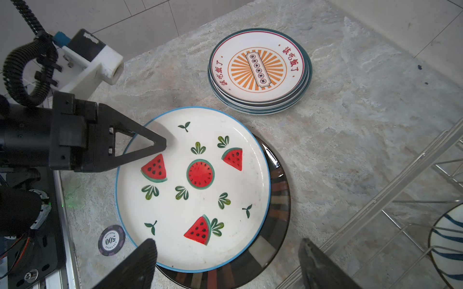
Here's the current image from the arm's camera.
Which side border of the image, left or right, has less space between it and the rack seen at <344, 236>? right
Which side edge of the frame is the rack seen at <344, 236> closest to: right or left? right
